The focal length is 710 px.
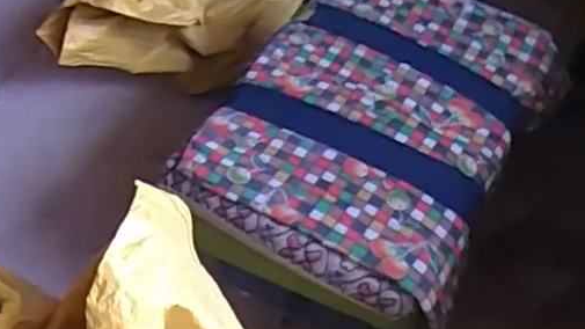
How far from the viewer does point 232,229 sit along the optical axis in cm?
71.7

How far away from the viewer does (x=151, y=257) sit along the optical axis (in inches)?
17.53

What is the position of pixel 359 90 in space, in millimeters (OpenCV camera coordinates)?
(73, -82, 822)

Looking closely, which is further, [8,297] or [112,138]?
[112,138]

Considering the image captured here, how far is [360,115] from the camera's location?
80.1 centimetres

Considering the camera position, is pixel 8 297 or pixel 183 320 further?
pixel 8 297

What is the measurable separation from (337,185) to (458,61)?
0.254m

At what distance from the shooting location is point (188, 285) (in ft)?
1.532

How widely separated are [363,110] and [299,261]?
20.2 centimetres

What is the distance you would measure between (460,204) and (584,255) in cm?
27.4

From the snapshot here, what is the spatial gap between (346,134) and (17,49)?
0.744 metres

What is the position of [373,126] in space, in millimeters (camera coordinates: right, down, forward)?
(86, -40, 791)

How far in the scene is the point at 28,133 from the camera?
114.8 cm

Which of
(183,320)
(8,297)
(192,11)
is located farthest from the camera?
(192,11)

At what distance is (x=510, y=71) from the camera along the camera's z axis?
0.881m

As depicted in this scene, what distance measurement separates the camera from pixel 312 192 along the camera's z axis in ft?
2.381

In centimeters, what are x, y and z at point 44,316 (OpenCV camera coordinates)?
(-20.5, 12.5, 55.8)

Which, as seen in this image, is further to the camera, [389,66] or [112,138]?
[112,138]

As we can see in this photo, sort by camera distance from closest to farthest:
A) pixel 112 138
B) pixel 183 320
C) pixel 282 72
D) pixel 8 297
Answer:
pixel 183 320 → pixel 8 297 → pixel 282 72 → pixel 112 138

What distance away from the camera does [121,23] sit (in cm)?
106.0

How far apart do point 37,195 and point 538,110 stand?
76.5 cm

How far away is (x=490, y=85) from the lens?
34.35 inches

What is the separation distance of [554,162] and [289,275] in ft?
1.843
